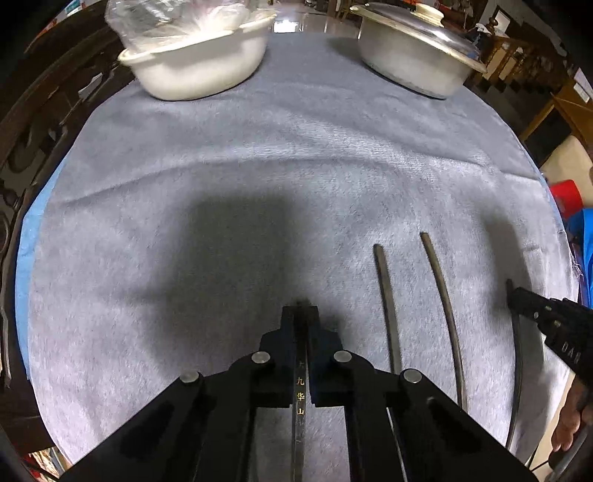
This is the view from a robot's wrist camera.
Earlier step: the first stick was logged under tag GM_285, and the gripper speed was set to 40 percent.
Prompt: Compare the depth of the white bowl at pixel 196,70 and point 227,82; which is closer to the camera?
Response: the white bowl at pixel 196,70

Prompt: distance between the table at pixel 111,161 and the white bowl at pixel 196,70? (Unit: cm)
Response: 12.2 centimeters

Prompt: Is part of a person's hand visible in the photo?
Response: Yes, at the right edge

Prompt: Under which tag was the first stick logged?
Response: The first stick was logged under tag GM_285.

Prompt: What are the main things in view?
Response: Grey cloth, two pale dishes, thin dark sticks, black gripper

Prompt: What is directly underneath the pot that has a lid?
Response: The grey cloth

Prompt: Estimate the distance that separates the grey cloth at pixel 259,178 and point 227,82. (Unit: cm)
Response: 13.9 centimeters

